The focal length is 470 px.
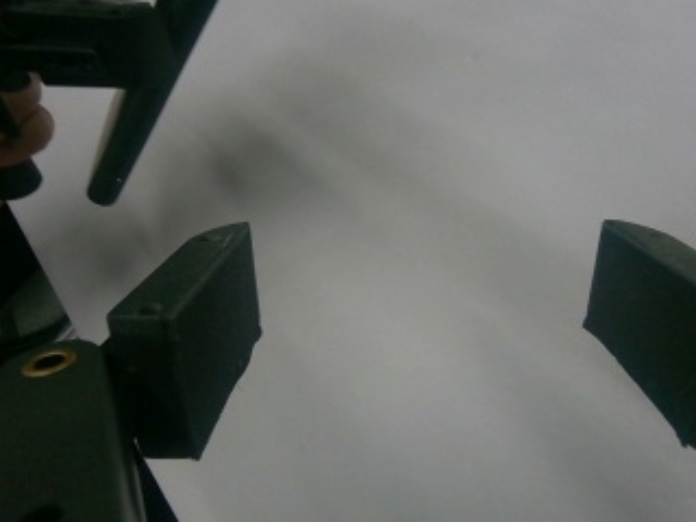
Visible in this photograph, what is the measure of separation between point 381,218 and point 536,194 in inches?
2.69

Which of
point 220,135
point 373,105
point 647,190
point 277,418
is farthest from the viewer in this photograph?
point 220,135

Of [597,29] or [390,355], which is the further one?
[597,29]

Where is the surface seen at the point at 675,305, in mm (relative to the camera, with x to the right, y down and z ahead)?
(54, 7, 74)

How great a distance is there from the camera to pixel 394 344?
7.39 inches

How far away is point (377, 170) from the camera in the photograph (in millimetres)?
230

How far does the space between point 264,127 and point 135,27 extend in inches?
5.58

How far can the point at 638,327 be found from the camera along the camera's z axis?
8.3 cm

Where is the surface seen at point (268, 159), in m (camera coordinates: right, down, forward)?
(-0.043, -0.056, 0.267)

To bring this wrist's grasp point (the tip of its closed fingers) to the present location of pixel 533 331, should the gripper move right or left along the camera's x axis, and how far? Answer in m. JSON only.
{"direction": "right", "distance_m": 0.048}

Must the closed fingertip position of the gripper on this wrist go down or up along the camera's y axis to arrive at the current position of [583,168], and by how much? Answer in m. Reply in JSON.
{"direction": "up", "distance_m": 0.044}

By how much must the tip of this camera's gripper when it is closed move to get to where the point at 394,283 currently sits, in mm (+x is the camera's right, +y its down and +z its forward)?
(1, 3, 88)

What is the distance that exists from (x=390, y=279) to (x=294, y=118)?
0.407 feet

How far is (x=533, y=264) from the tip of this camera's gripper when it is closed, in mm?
83

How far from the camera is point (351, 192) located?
0.758ft

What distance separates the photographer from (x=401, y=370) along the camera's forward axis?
0.182 m

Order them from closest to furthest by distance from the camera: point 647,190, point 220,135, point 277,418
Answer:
point 647,190
point 277,418
point 220,135

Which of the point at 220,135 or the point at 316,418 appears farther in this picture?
the point at 220,135

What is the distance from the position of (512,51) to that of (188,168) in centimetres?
19.6

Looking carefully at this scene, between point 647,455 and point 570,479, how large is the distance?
0.024m

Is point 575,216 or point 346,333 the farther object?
point 346,333

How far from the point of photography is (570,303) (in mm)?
163

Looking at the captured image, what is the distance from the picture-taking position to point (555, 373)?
0.156 m

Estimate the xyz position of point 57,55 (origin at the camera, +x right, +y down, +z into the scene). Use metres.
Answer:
(-0.084, -0.060, 0.145)

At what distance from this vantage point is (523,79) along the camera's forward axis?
0.703ft

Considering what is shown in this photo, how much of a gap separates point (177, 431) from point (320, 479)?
0.391ft

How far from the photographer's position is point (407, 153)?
0.226m
